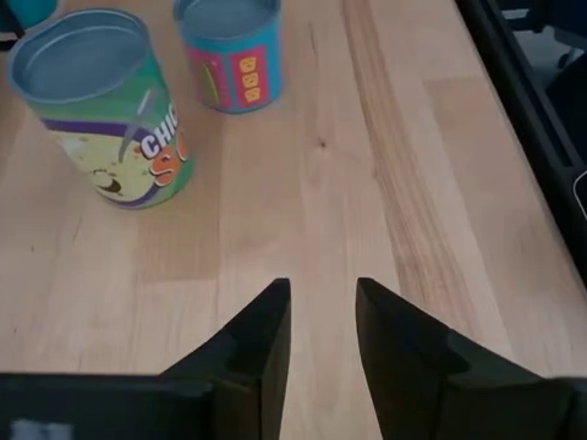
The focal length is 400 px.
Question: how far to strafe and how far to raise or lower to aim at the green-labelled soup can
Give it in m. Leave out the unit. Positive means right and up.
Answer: [-0.09, +0.04]

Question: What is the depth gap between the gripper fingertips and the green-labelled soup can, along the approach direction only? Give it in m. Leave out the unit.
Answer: 0.08

